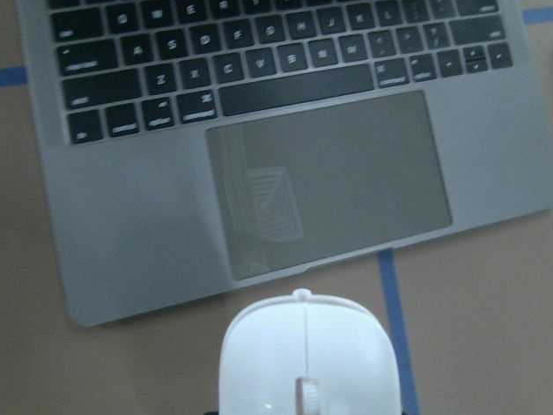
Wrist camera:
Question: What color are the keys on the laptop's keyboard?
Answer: Black, with light lettering

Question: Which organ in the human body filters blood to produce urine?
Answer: The kidney

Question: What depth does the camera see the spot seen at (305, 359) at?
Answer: 12.7 centimetres

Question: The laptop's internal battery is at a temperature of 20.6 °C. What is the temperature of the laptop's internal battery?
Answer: The laptop's internal battery is at 20.6 °C.

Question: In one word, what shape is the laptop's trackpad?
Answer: Rectangular

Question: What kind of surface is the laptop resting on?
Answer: It is resting on a flat brownish surface with blue lines on it.

